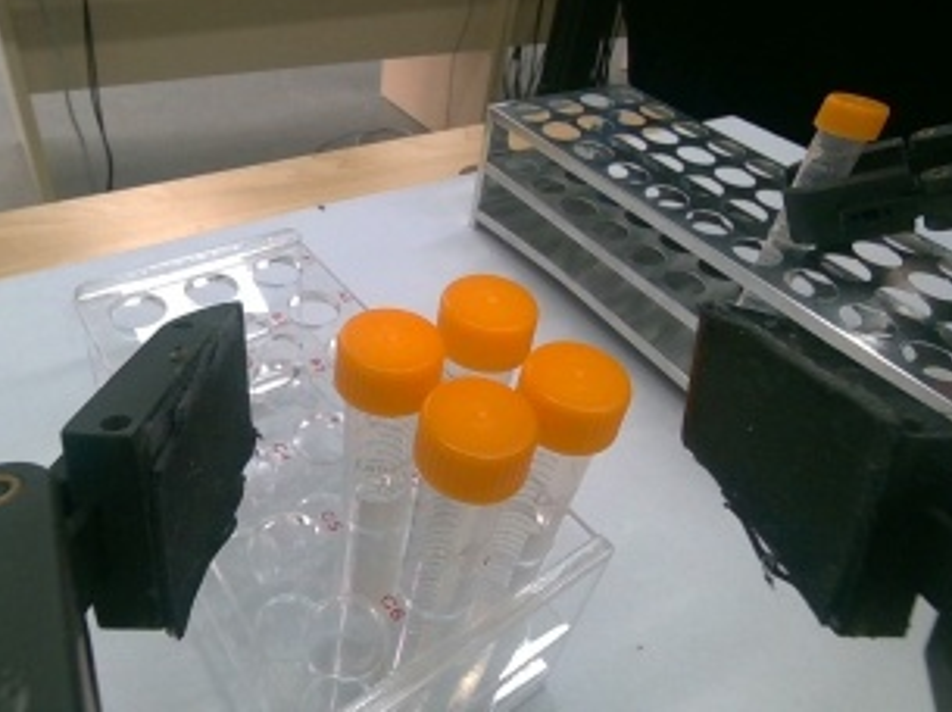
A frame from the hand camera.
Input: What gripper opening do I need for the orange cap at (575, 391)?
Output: 0.018 metres, roughly.
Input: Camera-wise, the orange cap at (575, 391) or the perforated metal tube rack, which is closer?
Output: That's the orange cap.
